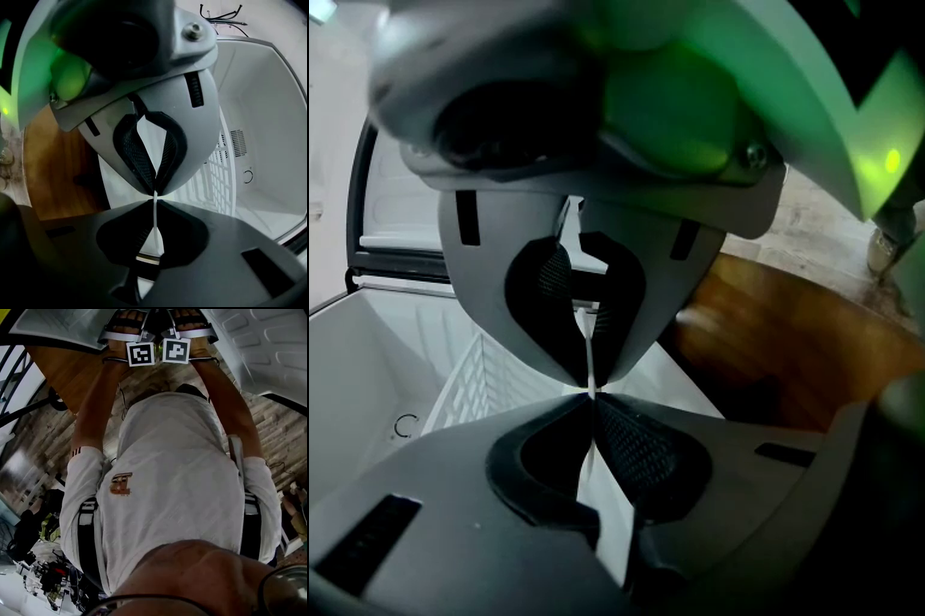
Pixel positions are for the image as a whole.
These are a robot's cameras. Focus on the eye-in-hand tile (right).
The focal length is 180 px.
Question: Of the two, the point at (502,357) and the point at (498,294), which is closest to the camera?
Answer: the point at (498,294)

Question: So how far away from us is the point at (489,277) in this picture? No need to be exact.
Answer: about 7 cm

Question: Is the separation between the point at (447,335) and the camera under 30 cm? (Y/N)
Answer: Y

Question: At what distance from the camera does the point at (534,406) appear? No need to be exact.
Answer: about 7 cm

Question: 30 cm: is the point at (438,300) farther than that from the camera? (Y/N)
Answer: N

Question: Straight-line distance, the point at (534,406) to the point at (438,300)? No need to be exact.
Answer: about 21 cm

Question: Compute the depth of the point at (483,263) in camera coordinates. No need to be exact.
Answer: about 6 cm

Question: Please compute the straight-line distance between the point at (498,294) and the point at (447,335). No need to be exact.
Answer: about 20 cm

